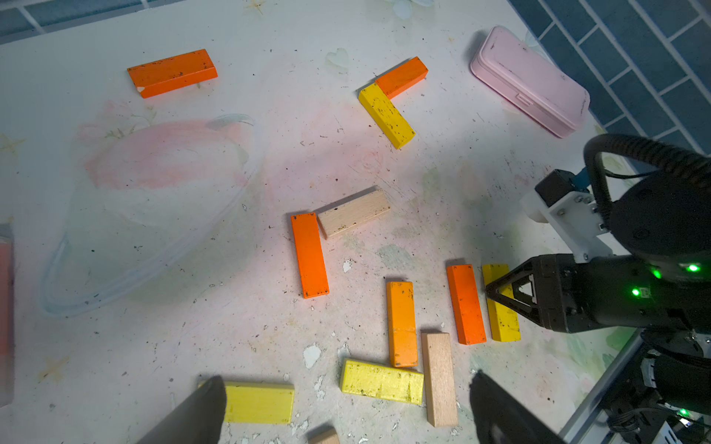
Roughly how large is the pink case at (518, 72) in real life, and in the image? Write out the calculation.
Real size ≈ 19.5 cm
Opposite edges: (482, 45), (583, 121)
Size in the image = √((583 - 482)² + (121 - 45)²) = 126 px
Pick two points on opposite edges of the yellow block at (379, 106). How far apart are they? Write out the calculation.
Real size ≈ 9.1 cm
Opposite edges: (364, 88), (407, 142)
Size in the image = √((407 - 364)² + (142 - 88)²) = 69 px
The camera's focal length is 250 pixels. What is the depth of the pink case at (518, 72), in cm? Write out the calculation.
Depth = focal length × real size / size in the image = 250 × 19.5 / 126 = 38.7 cm
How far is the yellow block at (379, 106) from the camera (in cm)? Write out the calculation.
Depth = focal length × real size / size in the image = 250 × 9.1 / 69 = 33.0 cm
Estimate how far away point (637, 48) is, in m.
0.428
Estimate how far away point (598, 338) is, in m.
0.350
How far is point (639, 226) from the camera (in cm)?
15.7
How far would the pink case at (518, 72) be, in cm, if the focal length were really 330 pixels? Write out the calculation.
Depth = focal length × real size / size in the image = 330 × 19.5 / 126 = 51.1 cm
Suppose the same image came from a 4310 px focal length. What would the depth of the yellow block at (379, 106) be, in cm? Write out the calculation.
Depth = focal length × real size / size in the image = 4310 × 9.1 / 69 = 568.4 cm
